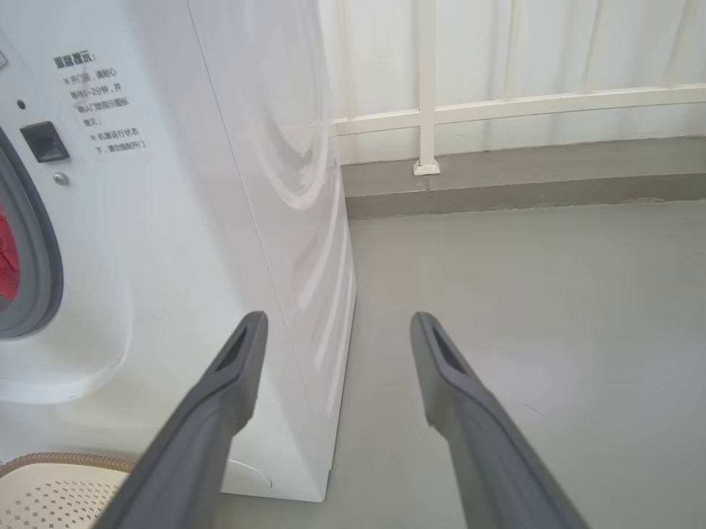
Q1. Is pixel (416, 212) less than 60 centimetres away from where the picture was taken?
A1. No.

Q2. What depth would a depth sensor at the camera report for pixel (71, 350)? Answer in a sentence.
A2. Its depth is about 31.8 centimetres.

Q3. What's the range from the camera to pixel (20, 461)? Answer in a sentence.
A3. I'd estimate 37.6 centimetres.

